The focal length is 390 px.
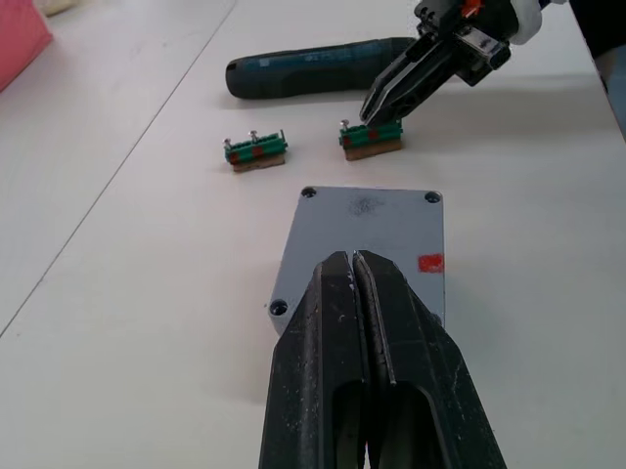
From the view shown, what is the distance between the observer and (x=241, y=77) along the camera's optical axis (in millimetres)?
334

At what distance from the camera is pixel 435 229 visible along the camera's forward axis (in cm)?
17.1

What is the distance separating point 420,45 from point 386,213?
15.1 centimetres

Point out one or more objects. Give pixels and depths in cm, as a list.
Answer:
- cylindrical electric screwdriver [313, 66]: 32.4 cm

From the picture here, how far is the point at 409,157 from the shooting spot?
11.06 inches

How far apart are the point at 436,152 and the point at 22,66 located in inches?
20.18

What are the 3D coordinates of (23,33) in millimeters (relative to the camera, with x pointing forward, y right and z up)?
(475, -362, 250)

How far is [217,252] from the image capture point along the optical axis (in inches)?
9.95

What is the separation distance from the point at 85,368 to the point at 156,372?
0.157 ft

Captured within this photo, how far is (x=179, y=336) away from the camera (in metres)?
0.221

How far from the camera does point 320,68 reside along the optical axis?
0.324 meters

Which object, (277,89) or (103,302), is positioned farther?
(277,89)

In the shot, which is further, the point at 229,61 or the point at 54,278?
the point at 229,61

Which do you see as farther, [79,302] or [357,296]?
[79,302]

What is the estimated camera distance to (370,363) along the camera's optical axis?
0.209 ft

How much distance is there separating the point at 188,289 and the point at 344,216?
117mm

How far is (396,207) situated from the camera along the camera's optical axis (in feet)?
0.595

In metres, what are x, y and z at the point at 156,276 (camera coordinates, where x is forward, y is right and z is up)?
(0.250, -0.102, -0.028)
